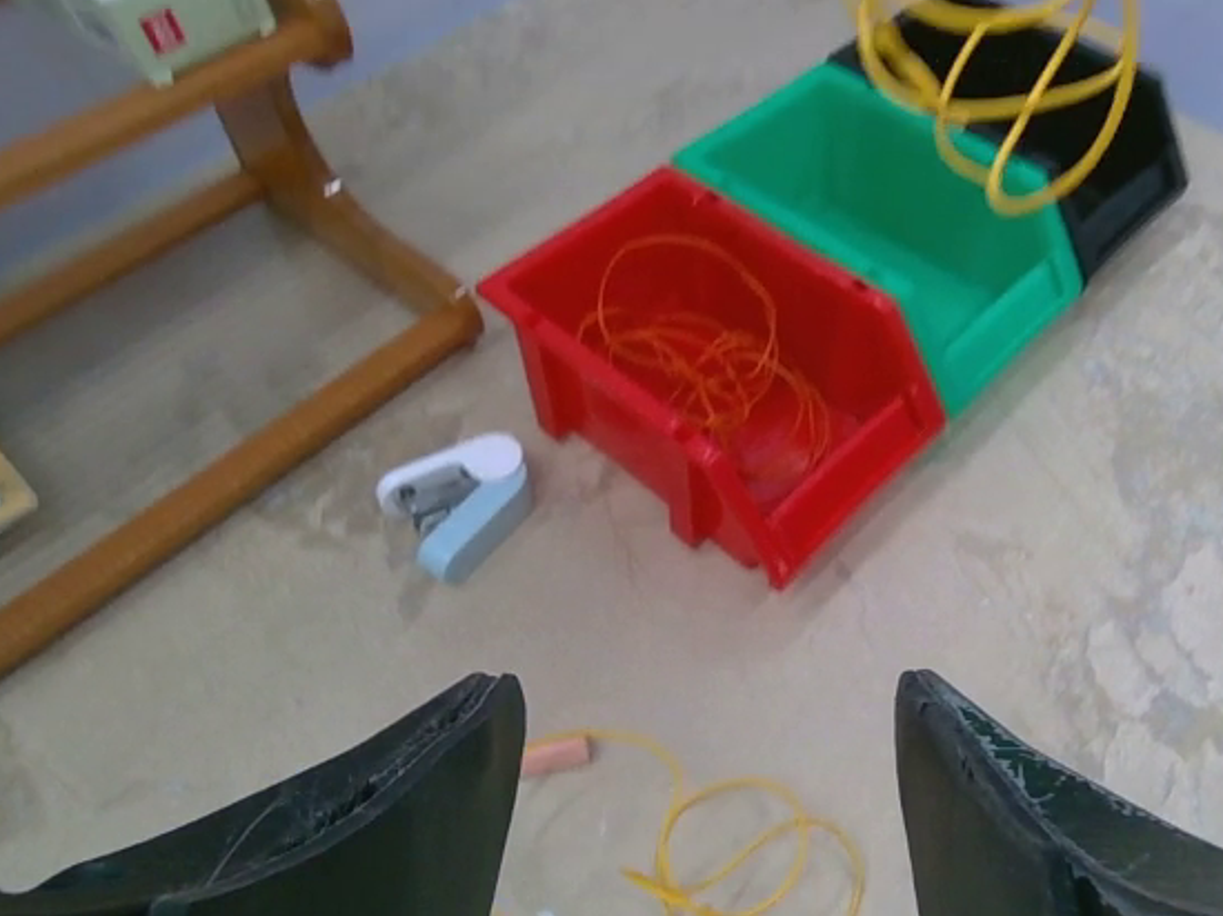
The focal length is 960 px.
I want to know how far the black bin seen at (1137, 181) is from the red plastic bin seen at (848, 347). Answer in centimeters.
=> 21.6 cm
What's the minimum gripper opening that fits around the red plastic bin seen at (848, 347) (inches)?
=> 5.0 in
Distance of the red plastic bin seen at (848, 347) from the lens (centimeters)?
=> 44.2 cm
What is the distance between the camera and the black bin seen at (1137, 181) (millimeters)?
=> 524 mm
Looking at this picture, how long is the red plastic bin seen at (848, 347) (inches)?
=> 7.2 in
